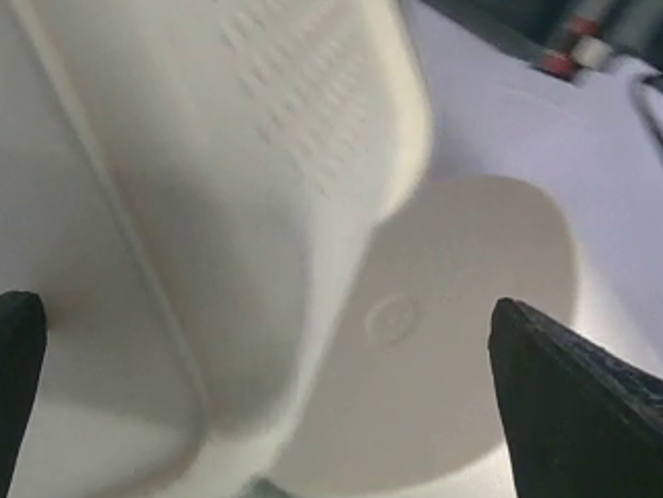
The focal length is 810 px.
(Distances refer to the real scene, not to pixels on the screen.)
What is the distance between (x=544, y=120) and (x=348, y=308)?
221mm

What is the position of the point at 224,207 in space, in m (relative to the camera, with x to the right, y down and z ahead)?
(-0.019, -0.007, 0.139)

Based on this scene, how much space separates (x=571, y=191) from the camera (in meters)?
0.648

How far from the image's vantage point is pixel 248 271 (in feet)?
0.473

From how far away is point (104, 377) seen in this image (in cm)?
14.0

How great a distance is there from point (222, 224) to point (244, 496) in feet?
1.479

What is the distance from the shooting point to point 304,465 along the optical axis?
473 mm

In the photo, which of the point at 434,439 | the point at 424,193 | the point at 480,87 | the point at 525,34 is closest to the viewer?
the point at 525,34

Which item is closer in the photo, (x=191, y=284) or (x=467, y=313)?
(x=191, y=284)

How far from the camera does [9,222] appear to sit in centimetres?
13.0

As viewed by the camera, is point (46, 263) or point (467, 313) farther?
point (467, 313)

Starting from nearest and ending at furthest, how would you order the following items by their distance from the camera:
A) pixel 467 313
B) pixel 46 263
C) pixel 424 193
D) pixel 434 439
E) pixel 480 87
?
pixel 46 263 → pixel 434 439 → pixel 467 313 → pixel 424 193 → pixel 480 87

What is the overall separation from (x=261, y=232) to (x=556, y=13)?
154 mm

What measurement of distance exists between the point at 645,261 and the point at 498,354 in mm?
562

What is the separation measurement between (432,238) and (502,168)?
15.5 centimetres

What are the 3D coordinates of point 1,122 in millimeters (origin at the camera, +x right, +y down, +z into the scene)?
(-51, -19, 122)

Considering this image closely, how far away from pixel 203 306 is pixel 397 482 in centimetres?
32.1

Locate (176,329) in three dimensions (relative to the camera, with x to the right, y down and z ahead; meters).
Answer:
(-0.026, 0.013, 0.134)

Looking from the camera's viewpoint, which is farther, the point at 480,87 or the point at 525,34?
the point at 480,87

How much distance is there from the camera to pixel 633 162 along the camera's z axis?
0.618m

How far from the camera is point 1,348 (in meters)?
0.121

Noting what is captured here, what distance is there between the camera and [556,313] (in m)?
0.439

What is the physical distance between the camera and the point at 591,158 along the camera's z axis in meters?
0.626
